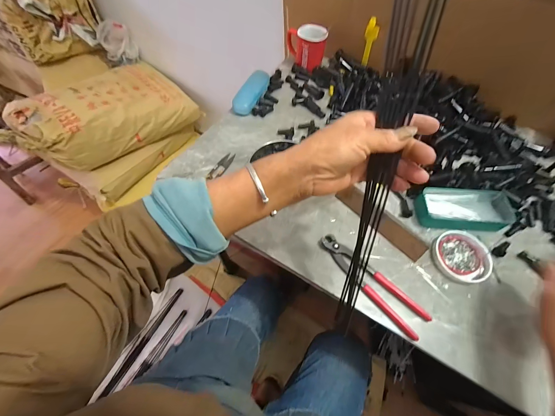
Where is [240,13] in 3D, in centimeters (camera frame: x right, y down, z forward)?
(-11.7, -61.3, 79.9)

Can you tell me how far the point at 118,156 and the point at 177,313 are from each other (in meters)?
0.736

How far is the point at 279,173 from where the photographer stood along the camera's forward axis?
0.765 feet

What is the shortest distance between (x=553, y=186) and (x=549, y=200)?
0.169 ft

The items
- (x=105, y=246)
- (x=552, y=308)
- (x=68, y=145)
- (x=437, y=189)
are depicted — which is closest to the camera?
(x=105, y=246)

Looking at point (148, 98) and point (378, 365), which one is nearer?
point (378, 365)

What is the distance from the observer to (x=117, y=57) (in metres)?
1.253

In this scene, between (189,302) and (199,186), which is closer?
(199,186)

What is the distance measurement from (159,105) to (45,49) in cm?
52.6

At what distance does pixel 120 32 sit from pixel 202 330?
1392mm

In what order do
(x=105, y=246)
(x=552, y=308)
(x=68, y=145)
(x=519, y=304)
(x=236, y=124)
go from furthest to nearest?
(x=68, y=145) > (x=236, y=124) > (x=519, y=304) > (x=552, y=308) > (x=105, y=246)

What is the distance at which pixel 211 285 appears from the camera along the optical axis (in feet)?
3.800

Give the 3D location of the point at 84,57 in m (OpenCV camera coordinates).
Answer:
(-0.941, -0.730, 1.236)

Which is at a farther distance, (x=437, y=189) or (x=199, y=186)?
(x=437, y=189)

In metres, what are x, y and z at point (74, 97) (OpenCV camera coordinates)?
(-0.789, -0.429, 0.984)

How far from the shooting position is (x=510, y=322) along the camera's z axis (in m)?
0.400

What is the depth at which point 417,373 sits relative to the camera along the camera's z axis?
35.41 inches

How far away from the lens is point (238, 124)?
0.611 m

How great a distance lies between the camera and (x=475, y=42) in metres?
0.774

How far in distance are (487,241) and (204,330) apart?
1.928 ft

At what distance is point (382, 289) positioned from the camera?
412 mm

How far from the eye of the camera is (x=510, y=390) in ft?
1.181

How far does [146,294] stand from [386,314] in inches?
13.45
